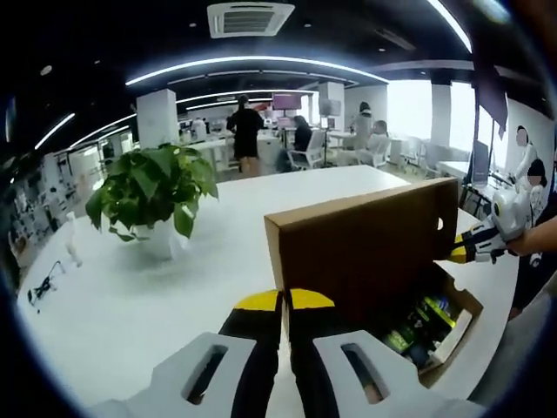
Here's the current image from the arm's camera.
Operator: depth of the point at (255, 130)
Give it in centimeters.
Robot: Roughly 257.5 centimeters.
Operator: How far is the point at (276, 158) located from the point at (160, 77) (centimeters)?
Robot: I'd say 388.7 centimeters.
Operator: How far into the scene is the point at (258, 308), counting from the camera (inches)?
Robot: Its depth is about 3.3 inches.
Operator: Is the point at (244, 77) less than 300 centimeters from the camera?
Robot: Nope
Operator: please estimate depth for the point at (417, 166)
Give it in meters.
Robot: That's 3.711 meters.
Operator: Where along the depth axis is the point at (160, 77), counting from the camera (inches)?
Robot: Maybe 115.6 inches.
